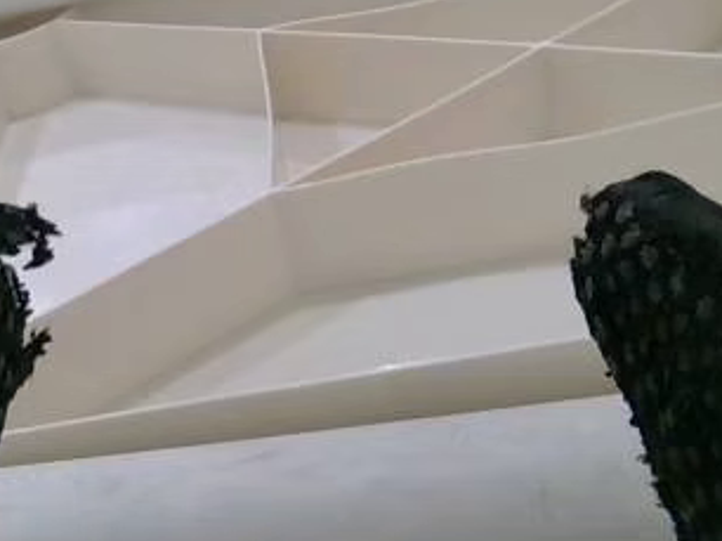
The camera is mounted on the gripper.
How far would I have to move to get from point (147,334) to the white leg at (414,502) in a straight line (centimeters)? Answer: Close to 9.0 centimeters.
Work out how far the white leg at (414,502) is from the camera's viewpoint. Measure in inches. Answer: I'd estimate 6.0 inches.
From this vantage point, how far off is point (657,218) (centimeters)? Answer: Estimated at 9.2 centimeters.
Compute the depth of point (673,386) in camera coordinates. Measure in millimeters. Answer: Roughly 89 millimeters.
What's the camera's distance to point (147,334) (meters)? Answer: Maybe 0.218 meters.
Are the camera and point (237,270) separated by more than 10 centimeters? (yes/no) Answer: yes
